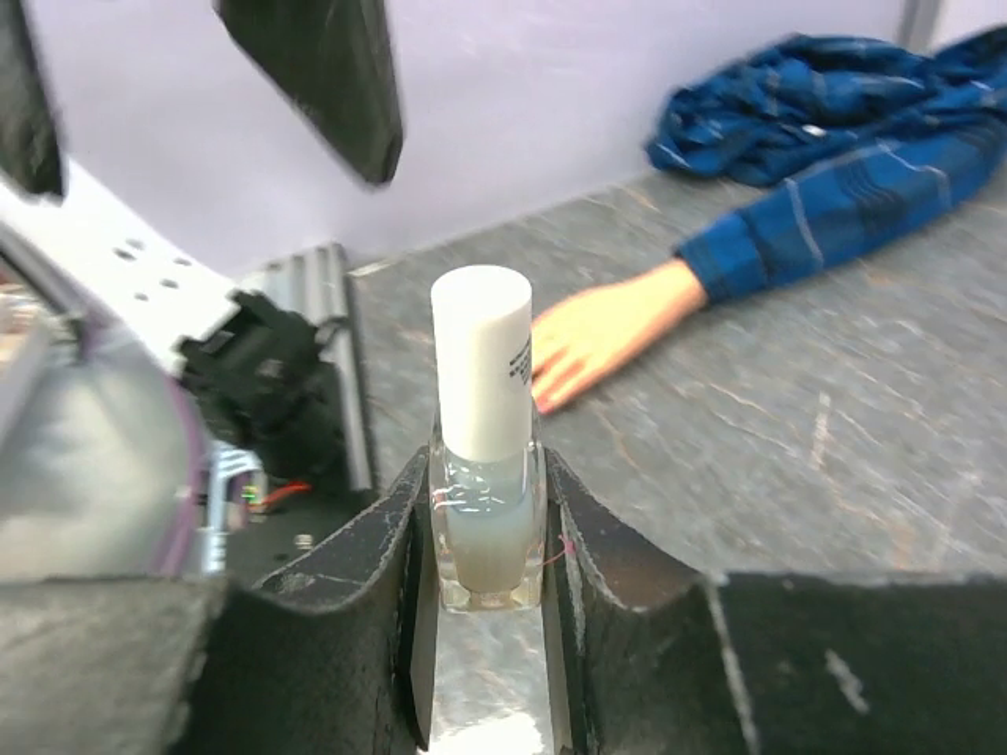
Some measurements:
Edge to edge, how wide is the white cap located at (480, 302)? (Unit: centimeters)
1.5 centimeters
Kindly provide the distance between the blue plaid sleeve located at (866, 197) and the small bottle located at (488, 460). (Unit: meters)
0.518 meters
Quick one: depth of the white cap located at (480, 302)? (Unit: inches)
3.6 inches
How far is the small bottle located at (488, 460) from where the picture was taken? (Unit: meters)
0.108 meters
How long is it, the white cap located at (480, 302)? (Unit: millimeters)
34 millimeters
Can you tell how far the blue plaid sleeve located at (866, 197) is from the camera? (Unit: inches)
19.6 inches
